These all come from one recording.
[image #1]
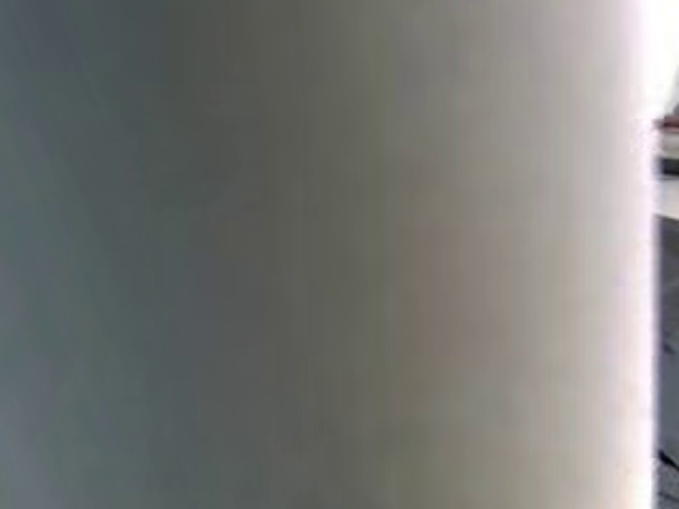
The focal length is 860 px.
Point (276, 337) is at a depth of 4.5 cm.
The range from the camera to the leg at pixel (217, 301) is 4.3 cm.
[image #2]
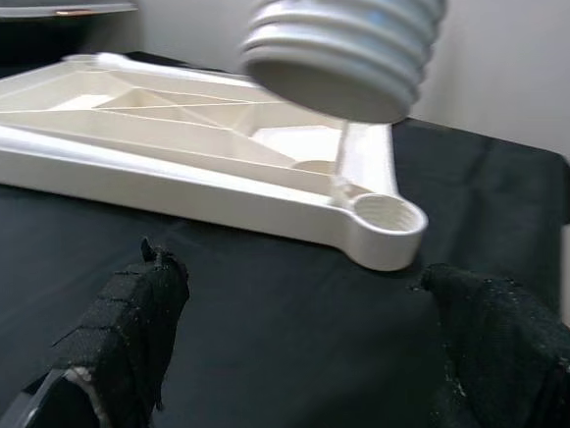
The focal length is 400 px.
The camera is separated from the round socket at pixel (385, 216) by 29.2 cm.
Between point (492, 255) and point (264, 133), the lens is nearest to point (492, 255).
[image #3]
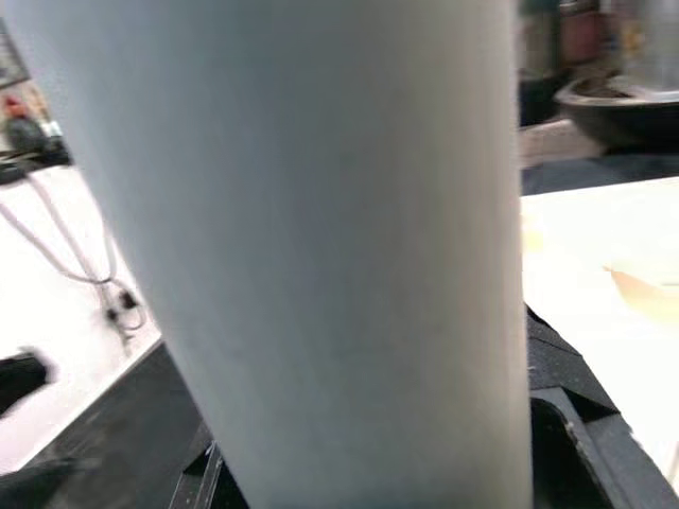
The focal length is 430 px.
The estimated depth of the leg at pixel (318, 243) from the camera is 4.7 cm.
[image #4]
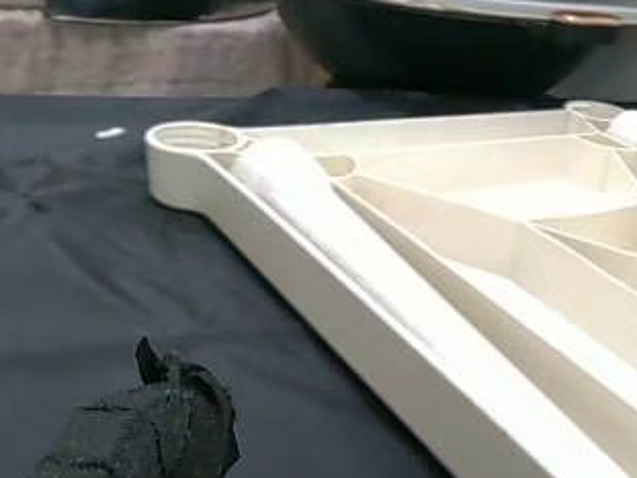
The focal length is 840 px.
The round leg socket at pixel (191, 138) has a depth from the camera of 45.5 cm.
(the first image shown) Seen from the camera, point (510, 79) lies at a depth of 4.5 cm.
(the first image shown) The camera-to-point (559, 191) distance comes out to 4.9 cm.
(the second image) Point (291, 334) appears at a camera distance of 21.9 cm.
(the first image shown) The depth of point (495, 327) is 4.9 cm.
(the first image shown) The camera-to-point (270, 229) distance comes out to 4.3 cm.
